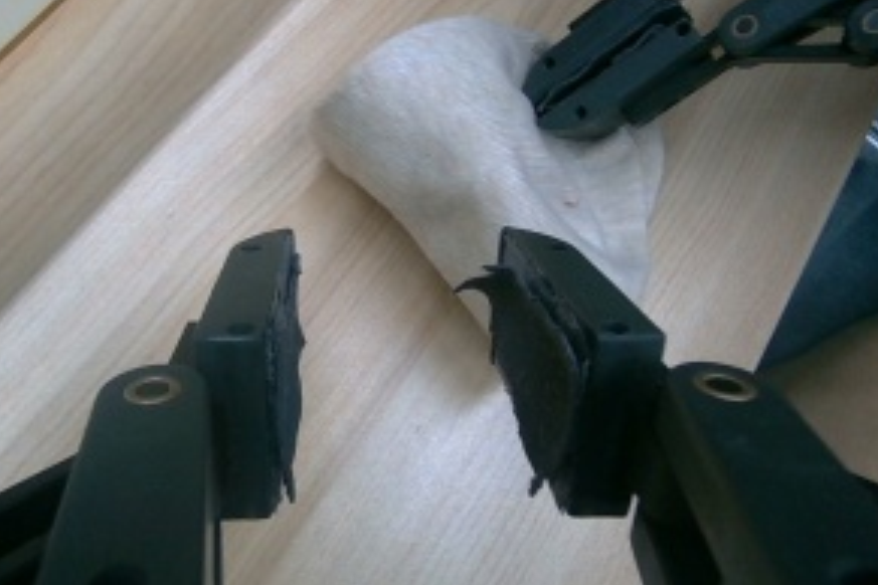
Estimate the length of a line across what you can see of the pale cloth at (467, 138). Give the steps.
True size ≈ 8.8 cm
Opposite edges: (366, 58), (645, 280)
Size in the image = sqrt((645 - 366)^2 + (280 - 58)^2) = 357 px
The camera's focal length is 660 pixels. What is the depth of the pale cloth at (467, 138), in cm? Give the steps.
Distance from the camera = focal length * true size / size in the image = 660 * 8.8 / 357 = 16.3 cm
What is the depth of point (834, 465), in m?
0.061
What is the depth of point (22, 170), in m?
0.159
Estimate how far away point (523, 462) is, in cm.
16.7
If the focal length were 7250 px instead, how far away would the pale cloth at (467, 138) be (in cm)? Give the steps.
Distance from the camera = focal length * true size / size in the image = 7250 * 8.8 / 357 = 178.7 cm
